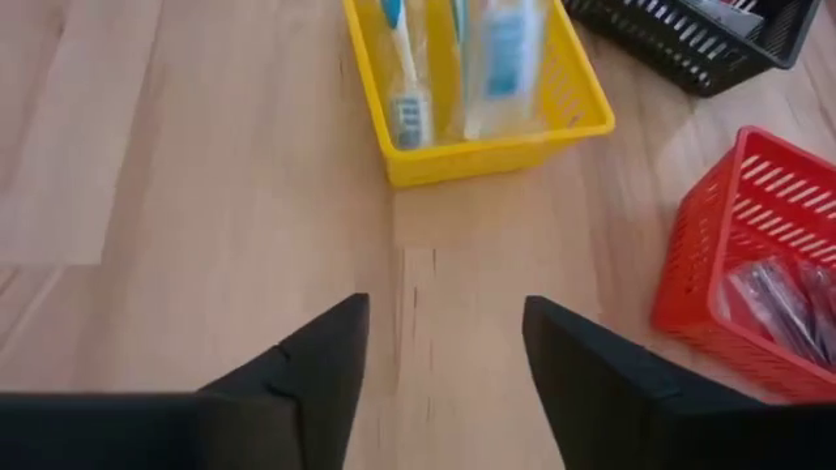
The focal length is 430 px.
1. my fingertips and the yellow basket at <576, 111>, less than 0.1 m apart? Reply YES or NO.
NO
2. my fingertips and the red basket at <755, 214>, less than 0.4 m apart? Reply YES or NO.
YES
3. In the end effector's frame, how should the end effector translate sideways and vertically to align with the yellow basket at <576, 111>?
right 0.072 m, up 0.040 m
